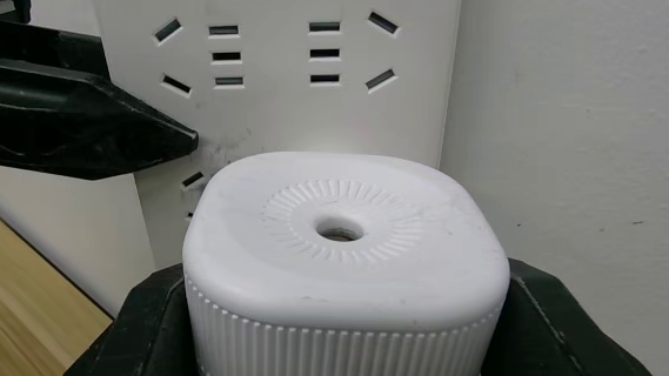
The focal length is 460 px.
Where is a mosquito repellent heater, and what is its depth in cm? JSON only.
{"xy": [345, 294], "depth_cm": 6.6}
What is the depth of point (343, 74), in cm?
11.6
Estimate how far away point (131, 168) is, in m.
0.123
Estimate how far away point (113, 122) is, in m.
0.113
